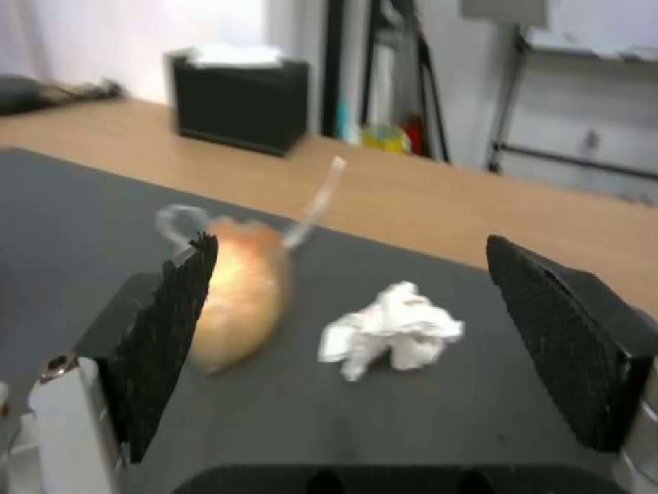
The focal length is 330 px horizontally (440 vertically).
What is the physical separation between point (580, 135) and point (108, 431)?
10.543 ft

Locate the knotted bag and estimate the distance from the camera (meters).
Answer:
(240, 289), 0.220 meters

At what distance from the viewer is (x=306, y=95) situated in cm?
57.4

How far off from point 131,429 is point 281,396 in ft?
0.494

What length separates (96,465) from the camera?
2.27 inches

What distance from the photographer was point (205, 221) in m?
0.355

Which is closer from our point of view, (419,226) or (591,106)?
(419,226)

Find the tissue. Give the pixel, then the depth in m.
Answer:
(394, 329), 0.222 m

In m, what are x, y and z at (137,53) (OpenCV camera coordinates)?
(-0.383, -0.286, 0.661)

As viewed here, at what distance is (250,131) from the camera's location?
20.44 inches

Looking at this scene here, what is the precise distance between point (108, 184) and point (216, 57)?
0.217 metres

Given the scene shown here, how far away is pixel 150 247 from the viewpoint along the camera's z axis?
319mm

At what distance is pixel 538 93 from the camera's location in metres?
2.489

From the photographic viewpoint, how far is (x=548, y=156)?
2.632 meters

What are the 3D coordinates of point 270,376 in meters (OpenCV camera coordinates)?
(-0.041, 0.067, 0.228)

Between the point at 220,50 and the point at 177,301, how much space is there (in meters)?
0.519

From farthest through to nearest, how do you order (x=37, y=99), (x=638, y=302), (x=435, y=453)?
1. (x=37, y=99)
2. (x=638, y=302)
3. (x=435, y=453)

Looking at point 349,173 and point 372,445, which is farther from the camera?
point 349,173

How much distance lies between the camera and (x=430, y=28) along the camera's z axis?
97.87 inches
